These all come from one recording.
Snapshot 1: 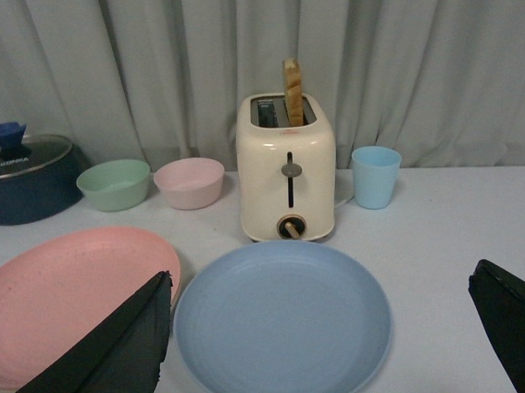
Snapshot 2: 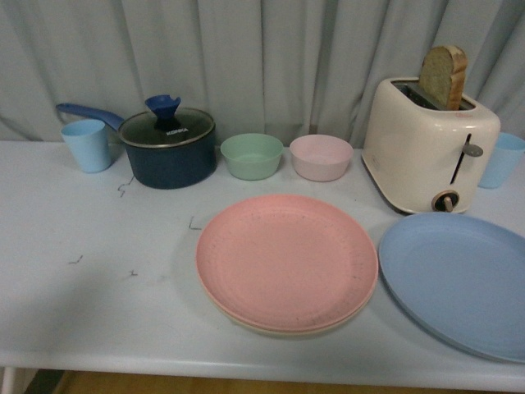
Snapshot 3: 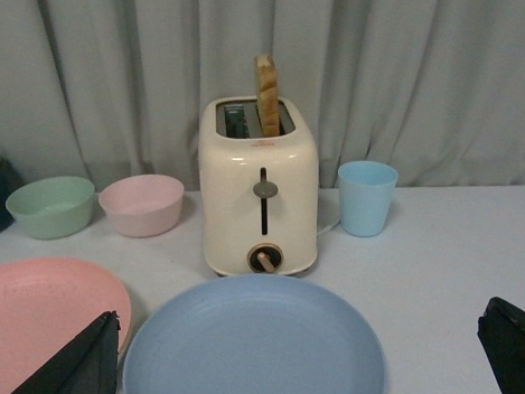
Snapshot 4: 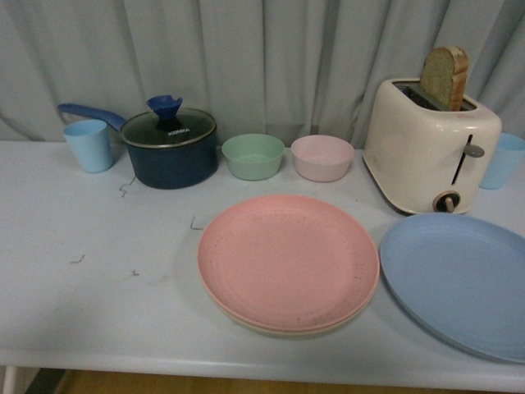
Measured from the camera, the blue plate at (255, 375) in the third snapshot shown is 40.1 centimetres away.
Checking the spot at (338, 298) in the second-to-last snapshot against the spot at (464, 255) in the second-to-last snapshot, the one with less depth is the spot at (338, 298) in the second-to-last snapshot.
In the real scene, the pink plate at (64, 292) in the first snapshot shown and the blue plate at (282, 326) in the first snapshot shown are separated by 27.2 centimetres, point to point.
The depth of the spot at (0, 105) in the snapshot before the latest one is 61.6 centimetres.
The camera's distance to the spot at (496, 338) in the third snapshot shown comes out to 9.5 centimetres.
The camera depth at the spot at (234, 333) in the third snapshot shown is 44.8 centimetres.
